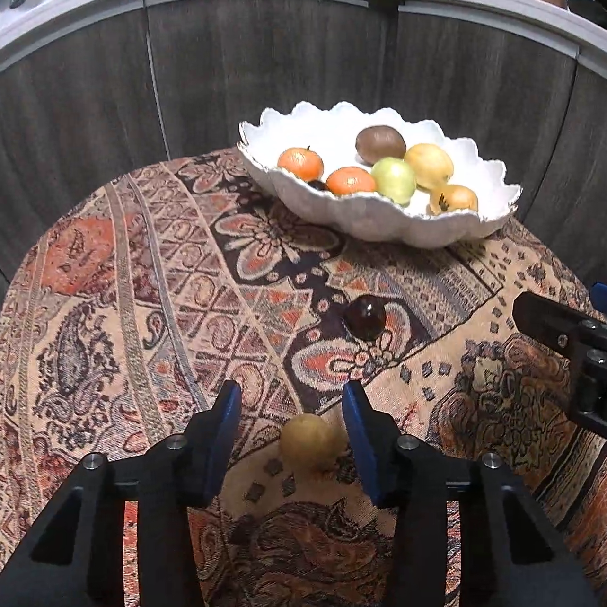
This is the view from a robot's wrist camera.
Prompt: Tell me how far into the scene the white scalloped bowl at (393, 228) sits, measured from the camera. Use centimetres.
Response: approx. 17.9 cm

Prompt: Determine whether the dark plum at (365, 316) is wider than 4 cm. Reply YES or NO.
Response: NO

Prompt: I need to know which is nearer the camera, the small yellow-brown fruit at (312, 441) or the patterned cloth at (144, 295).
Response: the small yellow-brown fruit

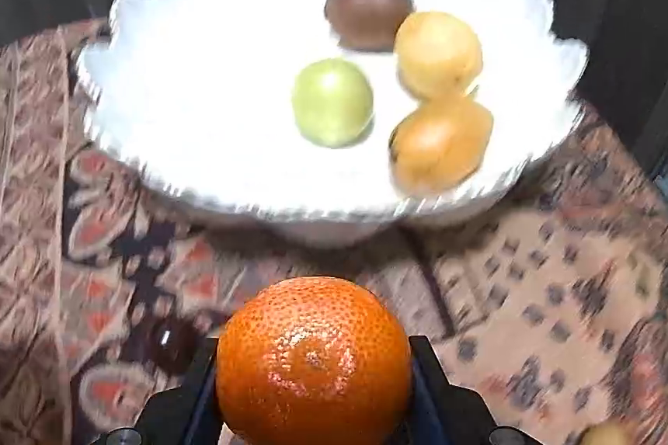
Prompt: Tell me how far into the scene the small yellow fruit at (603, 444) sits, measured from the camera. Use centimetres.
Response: approx. 15.1 cm

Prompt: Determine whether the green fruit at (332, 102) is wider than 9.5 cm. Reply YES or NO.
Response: NO

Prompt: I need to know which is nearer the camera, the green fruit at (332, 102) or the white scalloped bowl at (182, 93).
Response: the green fruit

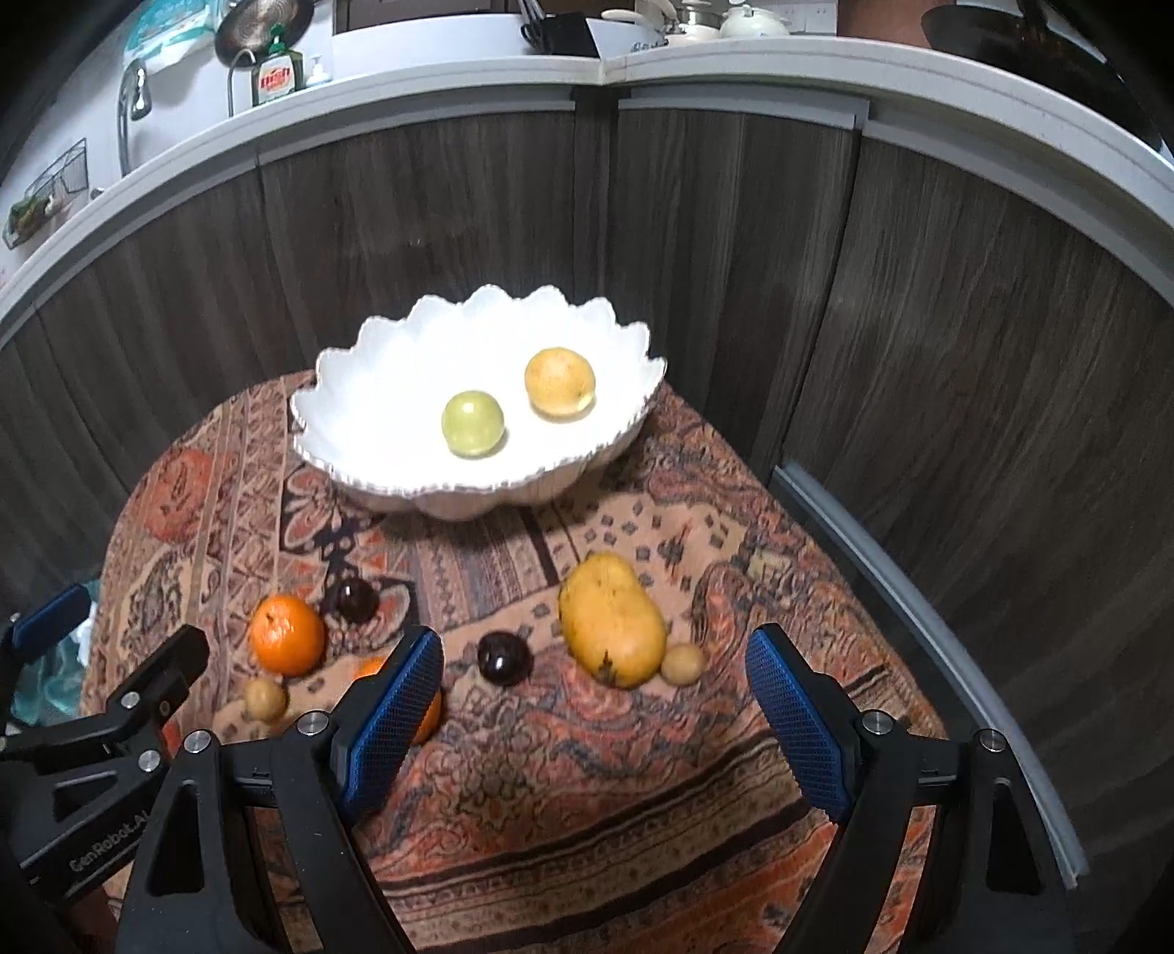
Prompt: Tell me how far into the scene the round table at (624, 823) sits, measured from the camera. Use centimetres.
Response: approx. 17.0 cm

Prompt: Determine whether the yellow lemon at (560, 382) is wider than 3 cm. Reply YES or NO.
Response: YES

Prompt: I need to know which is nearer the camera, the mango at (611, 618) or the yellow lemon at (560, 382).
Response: the mango

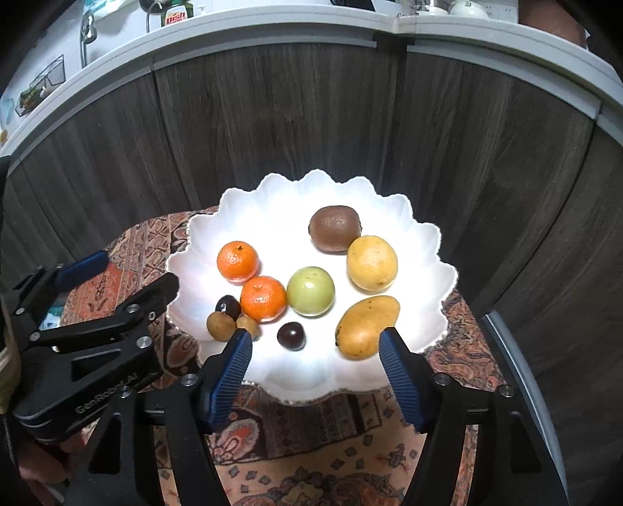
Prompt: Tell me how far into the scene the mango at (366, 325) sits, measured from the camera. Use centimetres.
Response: approx. 18.5 cm

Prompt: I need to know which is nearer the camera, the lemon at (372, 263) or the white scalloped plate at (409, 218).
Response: the lemon

